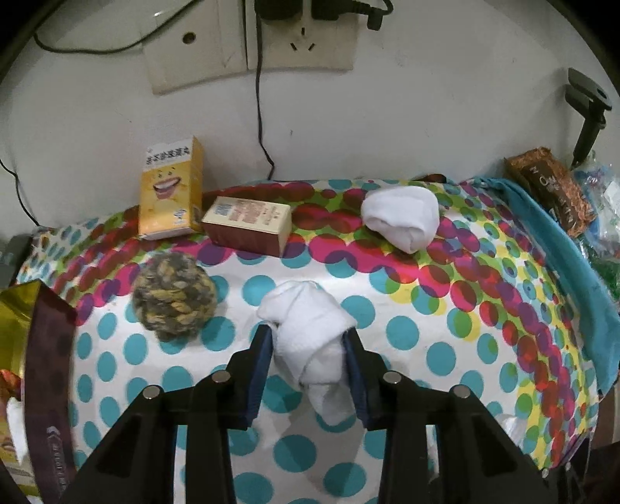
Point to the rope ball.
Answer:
(174, 300)

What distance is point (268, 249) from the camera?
17.1 cm

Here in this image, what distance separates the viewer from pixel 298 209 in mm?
206

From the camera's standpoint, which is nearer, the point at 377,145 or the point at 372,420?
the point at 372,420

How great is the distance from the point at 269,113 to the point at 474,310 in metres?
0.234

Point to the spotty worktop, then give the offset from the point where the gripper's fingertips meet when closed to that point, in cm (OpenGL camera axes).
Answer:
(406, 295), offset (7.3, 1.5, -2.9)

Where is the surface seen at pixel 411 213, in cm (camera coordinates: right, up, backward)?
(7.3, 3.8, -15.1)

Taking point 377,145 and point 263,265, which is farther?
point 377,145

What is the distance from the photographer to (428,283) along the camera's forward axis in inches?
6.46

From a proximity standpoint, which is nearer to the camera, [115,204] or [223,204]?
[223,204]

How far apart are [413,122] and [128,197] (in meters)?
0.319

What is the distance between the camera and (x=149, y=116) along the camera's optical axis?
14.6 cm

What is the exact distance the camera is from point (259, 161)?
0.698 ft

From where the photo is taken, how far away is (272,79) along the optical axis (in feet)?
0.479

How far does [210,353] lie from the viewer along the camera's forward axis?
0.445 feet

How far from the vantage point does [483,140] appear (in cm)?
19.7

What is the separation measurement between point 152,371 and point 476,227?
31.4 cm

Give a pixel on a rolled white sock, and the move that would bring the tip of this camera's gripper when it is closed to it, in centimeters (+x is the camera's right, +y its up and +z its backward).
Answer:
(310, 333), offset (0.2, 0.4, 2.4)

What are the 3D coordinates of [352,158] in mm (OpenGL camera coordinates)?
(47, 110, -221)

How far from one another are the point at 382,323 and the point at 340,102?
183 mm
